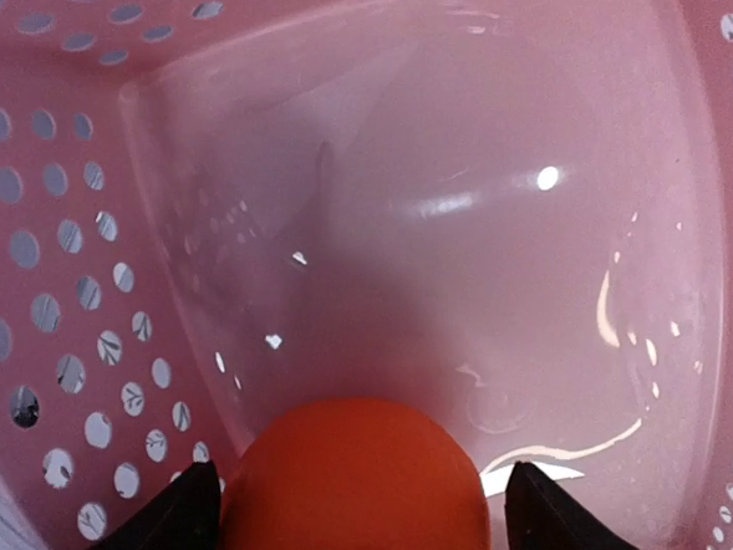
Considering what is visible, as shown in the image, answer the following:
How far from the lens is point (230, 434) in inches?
5.41

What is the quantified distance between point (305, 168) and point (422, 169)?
0.03m

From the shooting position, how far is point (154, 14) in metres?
0.08

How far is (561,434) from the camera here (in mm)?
134

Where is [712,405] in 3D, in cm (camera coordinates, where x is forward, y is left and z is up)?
(12.7, -14.1, -5.3)

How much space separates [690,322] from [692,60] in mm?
91

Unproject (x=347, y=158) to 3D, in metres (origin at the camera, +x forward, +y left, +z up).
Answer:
(0.115, 0.005, 0.032)

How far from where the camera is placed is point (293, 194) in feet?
0.39

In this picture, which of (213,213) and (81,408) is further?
(213,213)

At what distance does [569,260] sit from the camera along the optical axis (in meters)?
0.12

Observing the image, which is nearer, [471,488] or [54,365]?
[54,365]

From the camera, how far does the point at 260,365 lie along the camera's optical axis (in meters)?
0.13

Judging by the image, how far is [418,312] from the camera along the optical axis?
0.12m

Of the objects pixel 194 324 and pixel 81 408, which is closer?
pixel 81 408

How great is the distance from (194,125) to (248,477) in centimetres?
10.0

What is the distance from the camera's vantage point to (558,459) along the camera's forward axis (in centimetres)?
13.6

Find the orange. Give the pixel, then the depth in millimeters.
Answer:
(356, 470), 91 millimeters

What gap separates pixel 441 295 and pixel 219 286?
0.07m

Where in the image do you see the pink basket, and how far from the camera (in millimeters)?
[42,291], 74 millimeters
